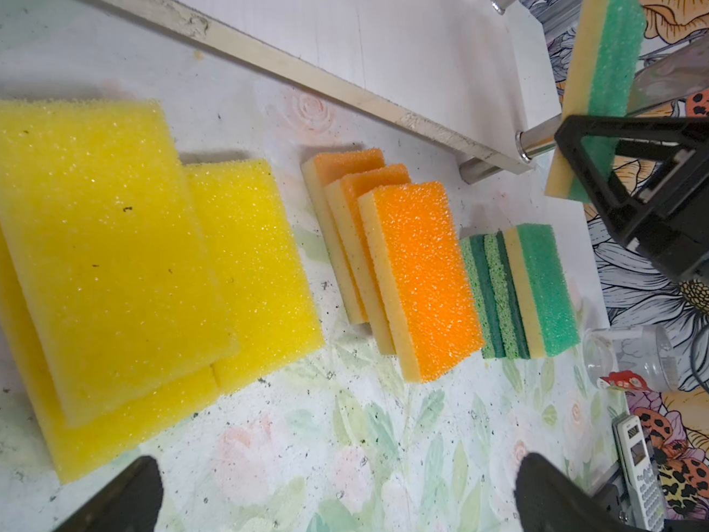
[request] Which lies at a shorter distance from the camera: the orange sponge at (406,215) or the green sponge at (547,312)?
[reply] orange sponge
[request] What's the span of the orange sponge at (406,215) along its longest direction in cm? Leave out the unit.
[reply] 11.4
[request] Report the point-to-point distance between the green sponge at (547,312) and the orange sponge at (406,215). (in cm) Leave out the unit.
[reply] 19.0
